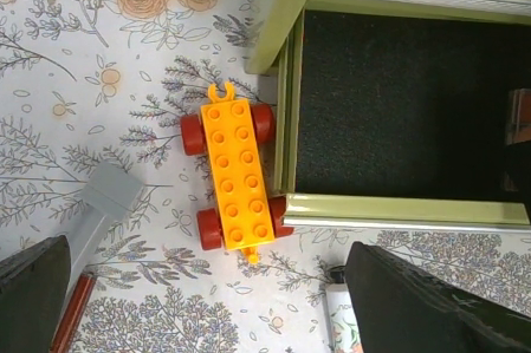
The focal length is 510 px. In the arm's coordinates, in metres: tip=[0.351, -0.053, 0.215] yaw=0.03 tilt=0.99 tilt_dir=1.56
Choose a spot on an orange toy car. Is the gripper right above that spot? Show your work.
Orange toy car: pixel (237, 174)
Spot straight below the gripper: (189, 254)
Gap right in the picture ≈ 0.030 m
Gap up in the picture ≈ 0.051 m
Picture right, in the arm's axes = (cos(yaw), sin(yaw)) = (cos(0.03), sin(0.03)) = (1.000, 0.030)
Picture up, in the arm's axes = (-sin(yaw), cos(yaw)) = (-0.030, 1.000)
Move = gap right * picture right + gap up * picture up = 0.030 * (1.000, 0.030) + 0.051 * (-0.030, 1.000) = (0.028, 0.052) m
Goal = tip + move = (0.351, -0.053) + (0.028, 0.052) = (0.379, -0.001) m
Length of the move = sqrt(0.028^2 + 0.052^2) = 0.059 m
Lined up (within 0.02 m)? 0.059 >= 0.02, so no
